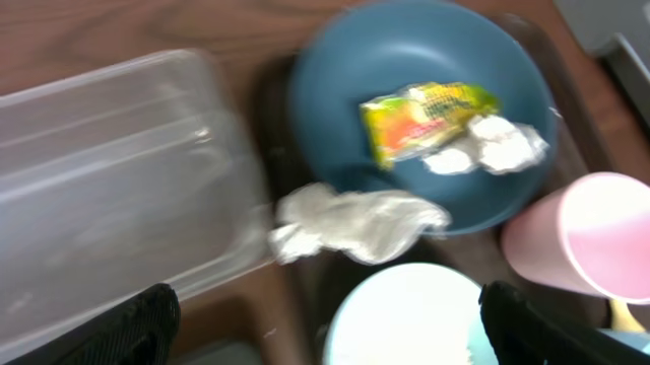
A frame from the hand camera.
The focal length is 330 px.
* **the dark-blue bowl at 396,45 lateral side relative to the gripper:** Right.
* **fingertips → the brown tray at 328,275:** 0.170 metres.
* **the dark-blue bowl forward separation from the fingertips along the tool axis:** 0.257 metres.
